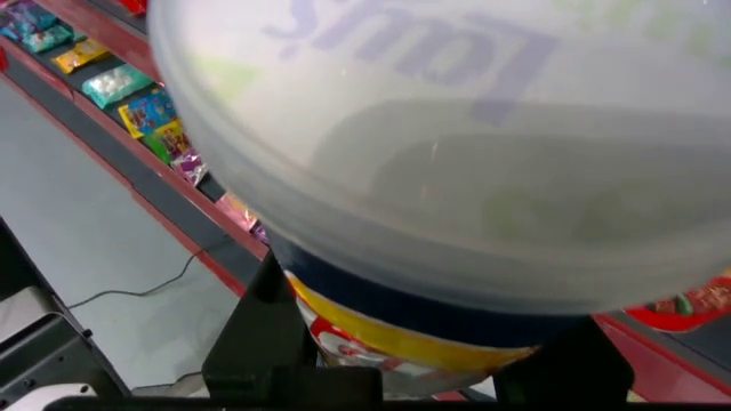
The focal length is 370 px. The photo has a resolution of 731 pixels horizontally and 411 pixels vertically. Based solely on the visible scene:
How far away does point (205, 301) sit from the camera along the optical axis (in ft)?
3.91

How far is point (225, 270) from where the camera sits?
1.15 meters

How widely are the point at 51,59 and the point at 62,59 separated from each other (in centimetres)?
4.1

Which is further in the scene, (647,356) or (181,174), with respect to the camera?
(181,174)

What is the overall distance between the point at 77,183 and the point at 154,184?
0.37 metres

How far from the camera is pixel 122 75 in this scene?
1.02 metres

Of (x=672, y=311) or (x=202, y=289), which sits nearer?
(x=672, y=311)

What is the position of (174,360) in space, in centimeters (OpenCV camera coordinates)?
(-57.2, 45.2, 111.7)

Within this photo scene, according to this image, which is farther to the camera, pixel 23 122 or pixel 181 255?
pixel 23 122

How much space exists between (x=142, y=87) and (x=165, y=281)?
61.0 centimetres

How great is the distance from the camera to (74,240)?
4.318 ft

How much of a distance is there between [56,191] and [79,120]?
29.4cm

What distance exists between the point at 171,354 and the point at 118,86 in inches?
30.69

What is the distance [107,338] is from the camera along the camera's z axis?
1159 millimetres

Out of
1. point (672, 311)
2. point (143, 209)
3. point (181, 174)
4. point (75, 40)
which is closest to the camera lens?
point (672, 311)

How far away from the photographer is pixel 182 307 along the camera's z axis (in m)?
1.19

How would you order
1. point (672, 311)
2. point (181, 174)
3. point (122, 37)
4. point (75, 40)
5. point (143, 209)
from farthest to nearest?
point (143, 209)
point (75, 40)
point (181, 174)
point (122, 37)
point (672, 311)

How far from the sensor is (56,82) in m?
1.07

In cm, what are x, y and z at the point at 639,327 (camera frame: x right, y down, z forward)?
(16.8, 7.3, 23.4)

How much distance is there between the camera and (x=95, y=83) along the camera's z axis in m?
1.00

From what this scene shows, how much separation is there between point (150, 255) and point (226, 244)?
30.7 cm

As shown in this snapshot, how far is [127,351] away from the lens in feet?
3.73

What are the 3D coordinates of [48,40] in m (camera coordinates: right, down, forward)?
(-0.923, -0.488, 1.086)
